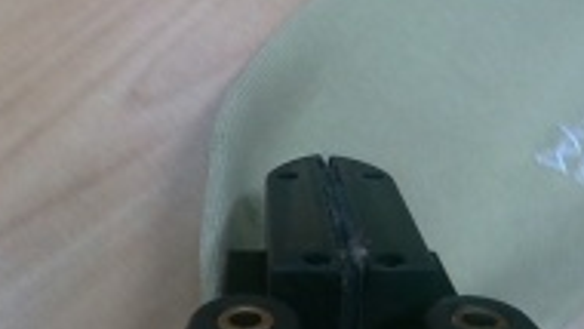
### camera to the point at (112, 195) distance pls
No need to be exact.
That's 11 centimeters.

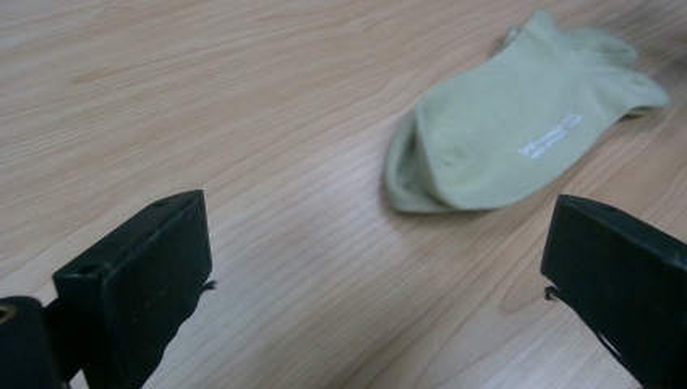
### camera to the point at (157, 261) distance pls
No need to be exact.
That's 7 centimeters.

